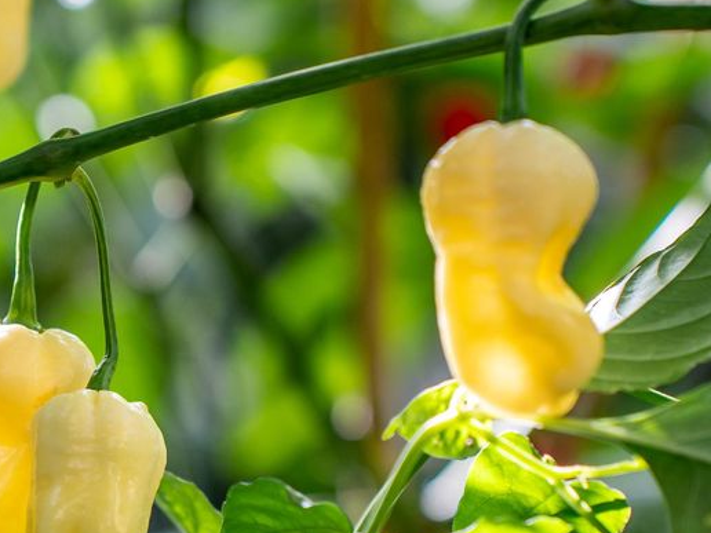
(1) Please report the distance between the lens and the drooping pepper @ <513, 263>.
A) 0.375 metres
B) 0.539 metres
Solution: A
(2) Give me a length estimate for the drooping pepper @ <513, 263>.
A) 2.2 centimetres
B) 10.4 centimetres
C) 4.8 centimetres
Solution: C
